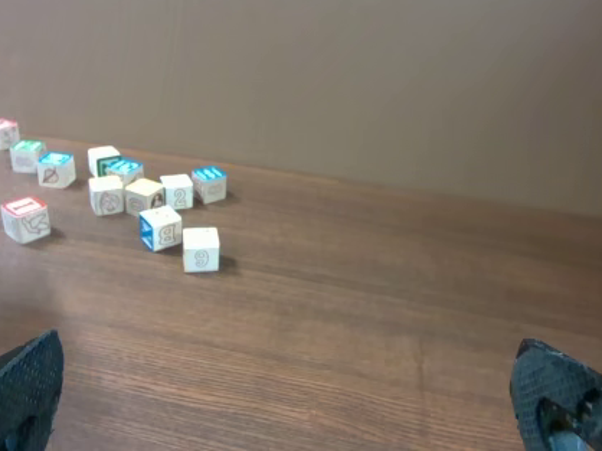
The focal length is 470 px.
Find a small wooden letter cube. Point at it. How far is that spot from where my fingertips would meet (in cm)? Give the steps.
Where the fingertips would meet: at (286, 362), depth ≈ 9.5 cm
Small wooden letter cube: at (105, 186), depth ≈ 48.3 cm
Ahead = object depth − fingertip depth = 48.3 − 9.5 = 38.8 cm
Right of the fingertips ≈ -18.8 cm
Down from the fingertips ≈ -3.9 cm
Straight-line distance = √(ahead² + right² + down²) = √(38.8² + (-18.8)² + (-3.9)²) = 43.3 cm
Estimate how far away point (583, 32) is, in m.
0.526
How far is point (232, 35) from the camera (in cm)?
57.7
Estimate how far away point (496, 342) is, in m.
0.374
